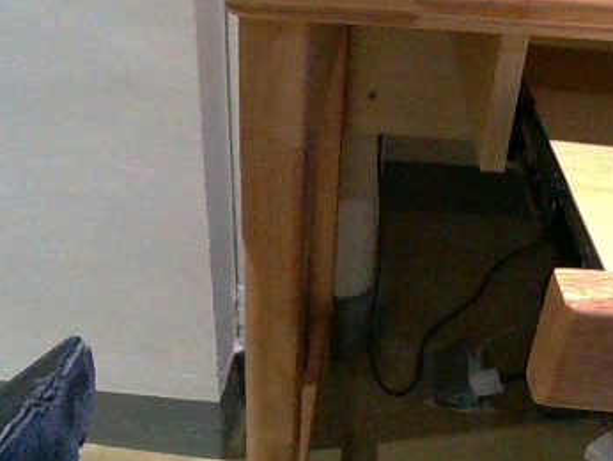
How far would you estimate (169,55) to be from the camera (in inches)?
26.62

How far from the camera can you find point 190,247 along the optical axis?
793 millimetres

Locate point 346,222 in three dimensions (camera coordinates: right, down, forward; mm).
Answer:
(57, -12, 1017)

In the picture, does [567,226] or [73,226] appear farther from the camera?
[73,226]

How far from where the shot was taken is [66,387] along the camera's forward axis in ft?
0.296

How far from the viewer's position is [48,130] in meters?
0.732

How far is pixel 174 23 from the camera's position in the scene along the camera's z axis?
2.163ft

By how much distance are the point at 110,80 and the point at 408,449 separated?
2.146 feet

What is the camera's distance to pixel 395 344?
47.30 inches

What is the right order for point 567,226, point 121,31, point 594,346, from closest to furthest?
1. point 594,346
2. point 567,226
3. point 121,31

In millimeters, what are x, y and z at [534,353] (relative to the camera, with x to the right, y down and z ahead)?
(78, 42, 243)

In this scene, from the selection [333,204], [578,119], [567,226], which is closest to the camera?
[567,226]

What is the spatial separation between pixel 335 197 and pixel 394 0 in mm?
647

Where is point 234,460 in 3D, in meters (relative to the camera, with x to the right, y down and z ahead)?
(-0.100, 0.319, 0.987)

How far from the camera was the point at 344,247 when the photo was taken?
3.419ft

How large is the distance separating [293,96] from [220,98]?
358mm

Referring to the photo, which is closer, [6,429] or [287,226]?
[6,429]

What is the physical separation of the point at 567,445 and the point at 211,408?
1.692 ft

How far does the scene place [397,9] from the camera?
328mm

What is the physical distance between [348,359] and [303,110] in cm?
83.6

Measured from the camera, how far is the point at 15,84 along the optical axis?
27.84 inches

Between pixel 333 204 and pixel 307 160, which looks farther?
pixel 333 204

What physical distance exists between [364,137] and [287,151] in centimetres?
55.2
